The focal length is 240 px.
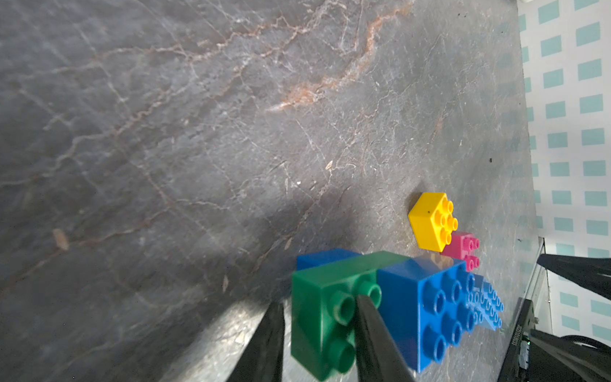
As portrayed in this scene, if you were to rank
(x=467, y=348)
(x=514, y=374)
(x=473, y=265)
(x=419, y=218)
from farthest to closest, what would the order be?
(x=514, y=374)
(x=467, y=348)
(x=473, y=265)
(x=419, y=218)

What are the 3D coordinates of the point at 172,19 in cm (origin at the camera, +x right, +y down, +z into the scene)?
(-5.0, -6.1, 9.1)

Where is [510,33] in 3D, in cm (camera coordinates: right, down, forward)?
(36.6, -26.4, 40.8)

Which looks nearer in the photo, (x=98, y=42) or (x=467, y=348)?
(x=98, y=42)

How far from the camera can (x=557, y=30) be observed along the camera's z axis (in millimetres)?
441

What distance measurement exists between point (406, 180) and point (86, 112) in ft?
0.621

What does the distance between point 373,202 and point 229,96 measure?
109 millimetres

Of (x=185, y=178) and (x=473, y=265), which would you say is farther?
(x=473, y=265)

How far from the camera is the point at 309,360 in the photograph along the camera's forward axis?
0.297ft

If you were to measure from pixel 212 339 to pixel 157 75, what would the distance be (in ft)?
0.319

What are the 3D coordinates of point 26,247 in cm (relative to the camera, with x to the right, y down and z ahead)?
(-7.7, 1.4, 7.1)

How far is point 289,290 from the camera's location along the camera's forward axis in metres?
0.125

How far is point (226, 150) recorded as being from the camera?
104 millimetres

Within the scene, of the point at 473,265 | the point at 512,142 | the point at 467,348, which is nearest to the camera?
the point at 473,265

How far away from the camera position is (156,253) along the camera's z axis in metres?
0.090

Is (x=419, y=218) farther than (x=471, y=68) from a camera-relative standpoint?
No

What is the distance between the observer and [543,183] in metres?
0.531

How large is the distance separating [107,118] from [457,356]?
0.330m

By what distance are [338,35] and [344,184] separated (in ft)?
0.280

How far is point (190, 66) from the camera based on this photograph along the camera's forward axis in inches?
3.75

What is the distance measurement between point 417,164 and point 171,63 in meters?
0.185

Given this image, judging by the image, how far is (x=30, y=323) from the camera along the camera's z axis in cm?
7.2

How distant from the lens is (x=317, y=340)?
88 mm
